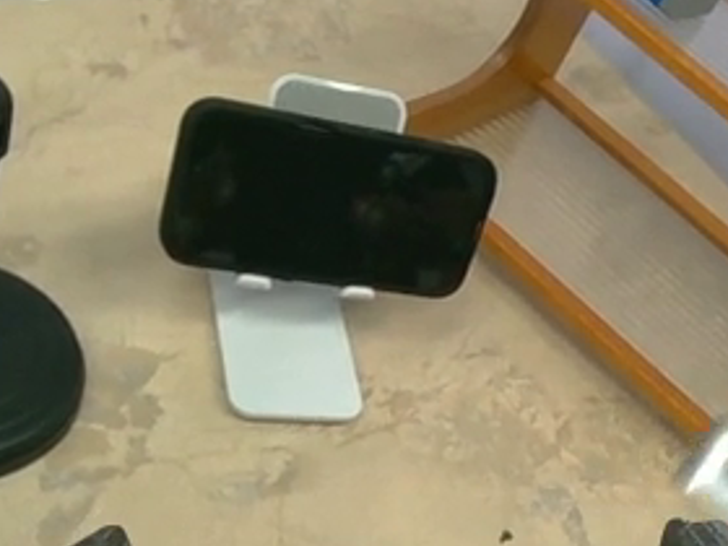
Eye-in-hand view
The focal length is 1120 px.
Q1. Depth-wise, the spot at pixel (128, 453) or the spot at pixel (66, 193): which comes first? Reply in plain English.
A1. Should be the spot at pixel (128, 453).

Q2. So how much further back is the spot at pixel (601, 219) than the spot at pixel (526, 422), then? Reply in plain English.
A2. 5.7 inches farther.

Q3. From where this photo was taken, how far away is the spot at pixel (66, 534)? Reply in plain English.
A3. 17.7 inches, roughly.

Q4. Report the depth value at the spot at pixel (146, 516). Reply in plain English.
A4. I'd say 18.5 inches.

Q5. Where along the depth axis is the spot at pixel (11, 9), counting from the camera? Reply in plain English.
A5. 26.6 inches or so.

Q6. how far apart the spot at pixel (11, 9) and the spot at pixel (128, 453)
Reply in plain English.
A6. Close to 12.3 inches.

